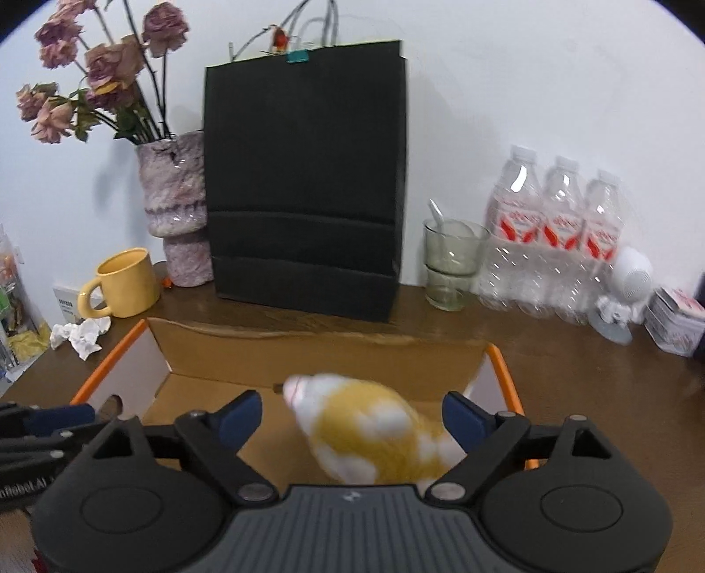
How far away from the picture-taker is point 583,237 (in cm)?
34.2

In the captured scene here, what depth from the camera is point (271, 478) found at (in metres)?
0.23

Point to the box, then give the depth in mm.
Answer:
(502, 370), 227 mm

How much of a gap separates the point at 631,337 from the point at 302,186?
1.712 feet

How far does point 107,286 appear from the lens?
0.38 metres

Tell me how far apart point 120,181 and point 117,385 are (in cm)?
55.2

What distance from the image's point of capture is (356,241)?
363 millimetres

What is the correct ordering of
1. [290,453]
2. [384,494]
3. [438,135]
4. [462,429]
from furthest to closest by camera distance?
1. [438,135]
2. [290,453]
3. [462,429]
4. [384,494]

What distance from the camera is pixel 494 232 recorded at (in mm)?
382

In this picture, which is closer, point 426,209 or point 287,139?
point 287,139

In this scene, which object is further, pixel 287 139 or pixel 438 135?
pixel 438 135

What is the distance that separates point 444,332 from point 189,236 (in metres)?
0.39

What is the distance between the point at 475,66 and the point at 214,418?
457 mm

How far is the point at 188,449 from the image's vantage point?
0.07m

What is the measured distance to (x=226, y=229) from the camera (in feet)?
1.31

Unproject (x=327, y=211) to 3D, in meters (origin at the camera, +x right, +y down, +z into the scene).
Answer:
(-0.030, -0.119, 0.355)

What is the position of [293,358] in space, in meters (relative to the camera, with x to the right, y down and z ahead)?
(-0.053, 0.036, 0.284)

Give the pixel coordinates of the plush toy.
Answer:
[374, 434]

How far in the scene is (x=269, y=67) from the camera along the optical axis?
28.5 centimetres
